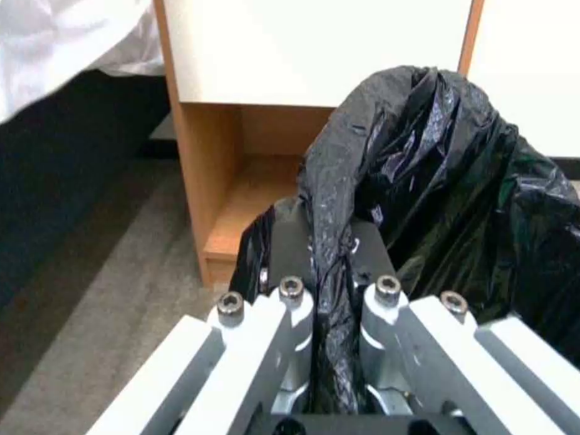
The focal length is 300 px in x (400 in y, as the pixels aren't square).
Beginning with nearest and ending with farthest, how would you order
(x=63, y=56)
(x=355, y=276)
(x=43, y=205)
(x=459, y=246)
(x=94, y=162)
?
(x=355, y=276)
(x=459, y=246)
(x=63, y=56)
(x=43, y=205)
(x=94, y=162)

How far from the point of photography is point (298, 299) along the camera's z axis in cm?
9.1

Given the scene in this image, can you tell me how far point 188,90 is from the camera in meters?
0.42

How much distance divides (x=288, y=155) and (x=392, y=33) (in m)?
0.44

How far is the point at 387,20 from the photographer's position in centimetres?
34.6

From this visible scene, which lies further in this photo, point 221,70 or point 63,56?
point 221,70

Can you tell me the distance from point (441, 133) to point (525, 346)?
0.10 metres

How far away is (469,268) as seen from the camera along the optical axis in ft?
0.60

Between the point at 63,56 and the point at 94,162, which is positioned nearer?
the point at 63,56

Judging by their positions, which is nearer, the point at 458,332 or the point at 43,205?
the point at 458,332

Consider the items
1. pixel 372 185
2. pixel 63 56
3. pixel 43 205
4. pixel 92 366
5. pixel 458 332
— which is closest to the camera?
pixel 458 332

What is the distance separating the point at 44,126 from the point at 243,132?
460 mm

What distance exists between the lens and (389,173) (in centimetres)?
15.1

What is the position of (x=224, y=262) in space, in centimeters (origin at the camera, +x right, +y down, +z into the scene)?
(-12.0, 6.2, 55.8)

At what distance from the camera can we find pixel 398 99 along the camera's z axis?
0.14 m

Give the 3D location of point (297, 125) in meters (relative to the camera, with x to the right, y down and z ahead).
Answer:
(0.018, -0.170, 0.743)

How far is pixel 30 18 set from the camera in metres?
0.24

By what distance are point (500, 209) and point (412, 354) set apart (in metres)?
0.13

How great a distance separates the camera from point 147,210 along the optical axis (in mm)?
738

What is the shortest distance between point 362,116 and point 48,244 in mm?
384

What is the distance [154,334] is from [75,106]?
0.29 m

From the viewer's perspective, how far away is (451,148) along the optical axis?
0.522 feet

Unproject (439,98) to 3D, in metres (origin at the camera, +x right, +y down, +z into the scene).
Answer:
(0.077, -0.046, 0.154)
